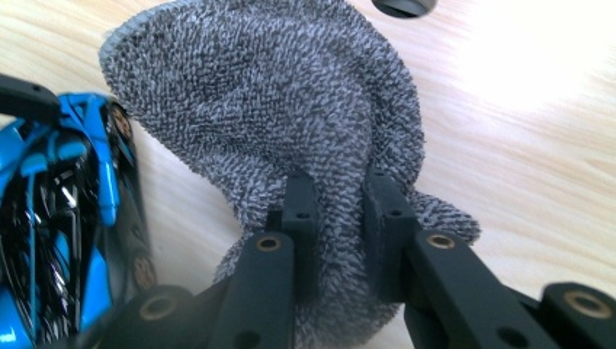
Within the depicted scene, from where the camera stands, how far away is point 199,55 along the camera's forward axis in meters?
0.09

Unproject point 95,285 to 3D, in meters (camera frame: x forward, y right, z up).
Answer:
(0.130, -0.088, -0.047)

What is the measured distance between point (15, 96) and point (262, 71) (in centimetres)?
13.5

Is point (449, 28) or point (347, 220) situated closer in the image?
point (347, 220)

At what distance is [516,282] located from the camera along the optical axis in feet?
0.51

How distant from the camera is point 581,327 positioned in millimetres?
48

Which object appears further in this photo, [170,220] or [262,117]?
[170,220]

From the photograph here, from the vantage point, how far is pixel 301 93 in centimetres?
8.7

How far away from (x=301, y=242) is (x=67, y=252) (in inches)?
4.87

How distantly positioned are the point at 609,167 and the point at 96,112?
0.29 meters

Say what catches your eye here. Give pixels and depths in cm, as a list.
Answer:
- bunched grey cloth (276,95): 8.9 cm

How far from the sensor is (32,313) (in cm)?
12.7

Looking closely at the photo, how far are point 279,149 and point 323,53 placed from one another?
30 millimetres

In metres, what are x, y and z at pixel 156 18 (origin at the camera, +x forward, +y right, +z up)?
(0.093, -0.045, 0.046)

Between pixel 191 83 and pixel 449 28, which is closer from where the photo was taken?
pixel 191 83

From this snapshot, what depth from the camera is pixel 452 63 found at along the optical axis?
20.8 cm

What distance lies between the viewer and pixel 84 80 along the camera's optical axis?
0.21 m

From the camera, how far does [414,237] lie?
0.219ft
